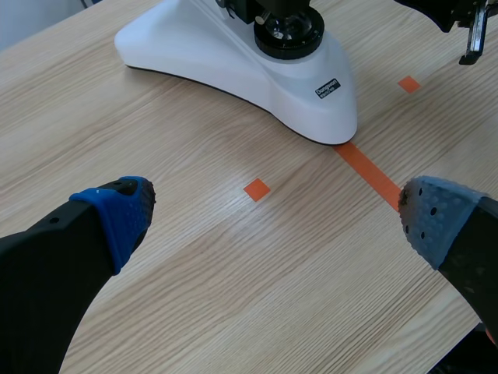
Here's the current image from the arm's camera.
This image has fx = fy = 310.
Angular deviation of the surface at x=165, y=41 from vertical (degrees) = 58 degrees
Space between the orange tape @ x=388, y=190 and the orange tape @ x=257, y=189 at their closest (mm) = 80 mm
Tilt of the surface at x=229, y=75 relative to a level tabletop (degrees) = 81 degrees
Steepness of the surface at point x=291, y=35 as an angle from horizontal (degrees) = 18 degrees
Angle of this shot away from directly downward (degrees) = 25 degrees
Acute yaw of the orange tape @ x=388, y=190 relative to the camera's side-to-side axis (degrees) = 54 degrees
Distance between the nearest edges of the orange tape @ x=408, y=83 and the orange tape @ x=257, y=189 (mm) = 195 mm
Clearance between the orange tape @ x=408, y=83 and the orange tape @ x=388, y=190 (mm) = 97 mm
